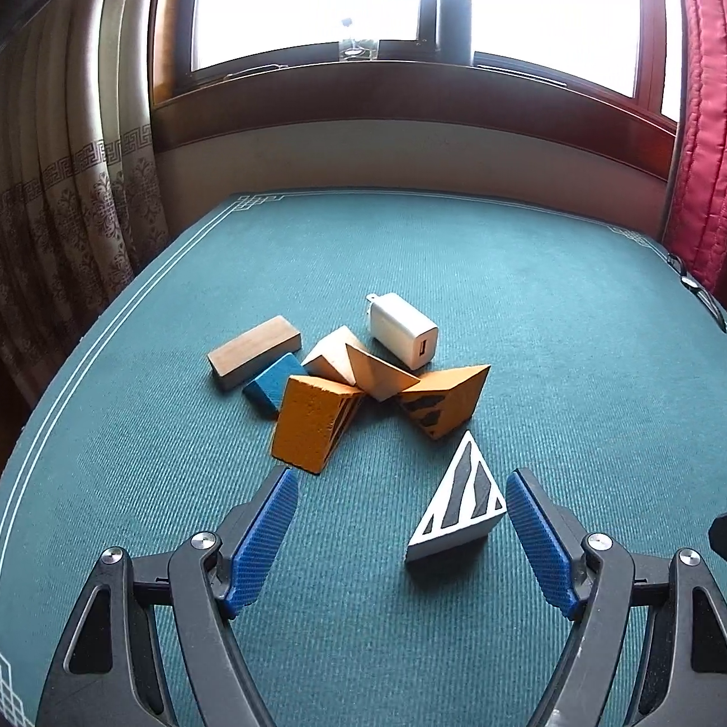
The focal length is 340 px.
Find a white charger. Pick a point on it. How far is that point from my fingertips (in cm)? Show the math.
Where the fingertips would meet: at (398, 468), depth ≈ 13.1 cm
White charger: at (397, 324), depth ≈ 20.3 cm
Ahead = object depth - fingertip depth = 20.3 - 13.1 = 7.2 cm
Right of the fingertips ≈ -0.1 cm
Down from the fingertips ≈ -6.7 cm
Distance = √(ahead² + right² + down²) = √(7.2² + (-0.1)² + (-6.7)²) = 9.8 cm
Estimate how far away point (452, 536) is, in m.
0.122
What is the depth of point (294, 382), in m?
0.165
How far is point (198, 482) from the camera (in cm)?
15.2
